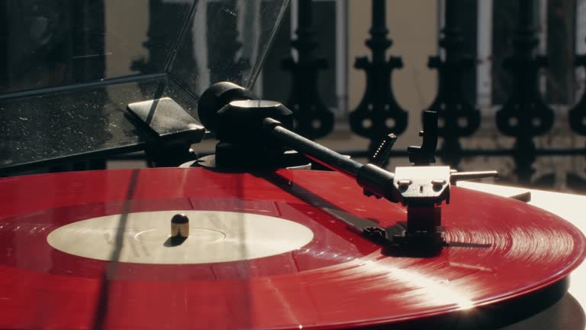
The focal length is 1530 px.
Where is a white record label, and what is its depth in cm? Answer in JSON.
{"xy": [193, 249], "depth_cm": 55.8}
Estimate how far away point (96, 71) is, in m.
0.759
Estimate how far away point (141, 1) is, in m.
0.779
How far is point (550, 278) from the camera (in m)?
0.507
